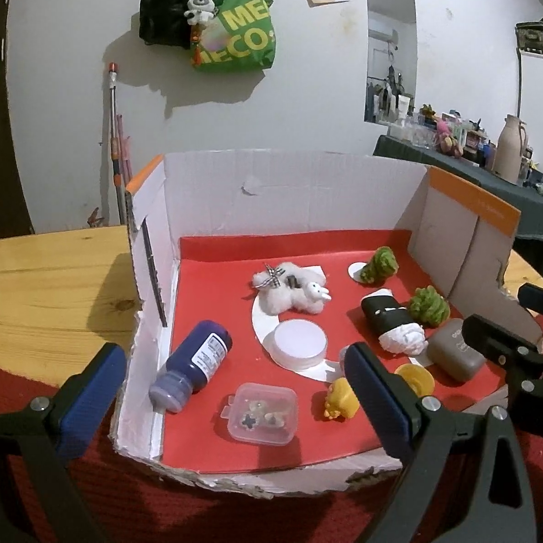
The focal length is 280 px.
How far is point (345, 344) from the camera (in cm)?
18.5
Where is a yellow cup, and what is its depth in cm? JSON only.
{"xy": [417, 377], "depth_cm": 14.1}
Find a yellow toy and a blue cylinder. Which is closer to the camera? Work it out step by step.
Yellow toy: at (341, 401), depth ≈ 12.7 cm
Blue cylinder: at (202, 352), depth ≈ 15.0 cm
Comparison: 12.7 < 15.0
Answer: yellow toy
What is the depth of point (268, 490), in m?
0.078
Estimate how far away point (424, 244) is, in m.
0.256
